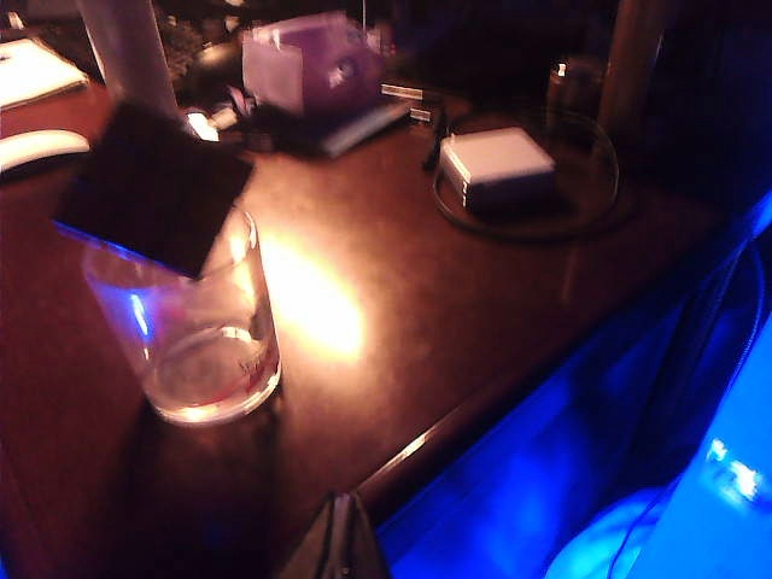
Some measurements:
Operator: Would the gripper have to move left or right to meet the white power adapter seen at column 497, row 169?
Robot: right
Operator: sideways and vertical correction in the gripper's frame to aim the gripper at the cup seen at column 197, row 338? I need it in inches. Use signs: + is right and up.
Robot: [-3.3, -2.8]
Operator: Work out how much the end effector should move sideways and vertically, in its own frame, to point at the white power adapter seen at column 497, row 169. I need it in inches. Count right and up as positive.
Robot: [3.4, -2.8]
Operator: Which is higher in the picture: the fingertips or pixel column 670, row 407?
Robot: pixel column 670, row 407
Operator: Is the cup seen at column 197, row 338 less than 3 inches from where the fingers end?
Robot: no
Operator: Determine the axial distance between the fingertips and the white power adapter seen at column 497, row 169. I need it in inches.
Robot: 14.6
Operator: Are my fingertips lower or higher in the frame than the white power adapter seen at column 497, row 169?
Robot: lower
